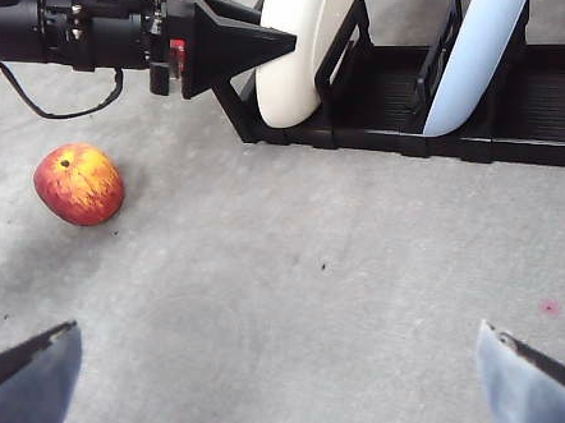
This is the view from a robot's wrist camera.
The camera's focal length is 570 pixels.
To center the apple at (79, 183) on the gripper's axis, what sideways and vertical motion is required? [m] It's 0.186 meters to the left and 0.077 meters down in the gripper's frame.
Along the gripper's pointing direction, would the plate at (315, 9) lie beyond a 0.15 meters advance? yes
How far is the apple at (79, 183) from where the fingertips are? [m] That's about 0.423 meters.
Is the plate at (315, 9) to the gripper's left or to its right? Should be right.
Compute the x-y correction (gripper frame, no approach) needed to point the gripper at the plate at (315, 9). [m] In the tool frame, pointing the fingers straight at the plate at (315, 9) calls for a shift of 0.016 meters to the right and 0.068 meters up.
